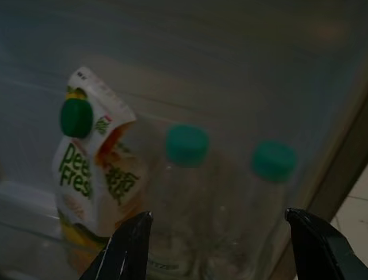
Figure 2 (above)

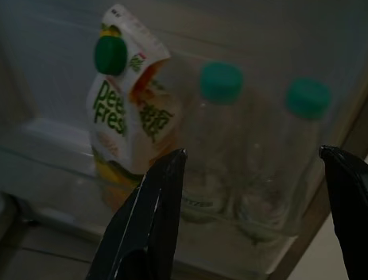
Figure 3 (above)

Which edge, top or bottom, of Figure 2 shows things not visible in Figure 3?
top

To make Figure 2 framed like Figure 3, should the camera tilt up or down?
down

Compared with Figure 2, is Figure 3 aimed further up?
no

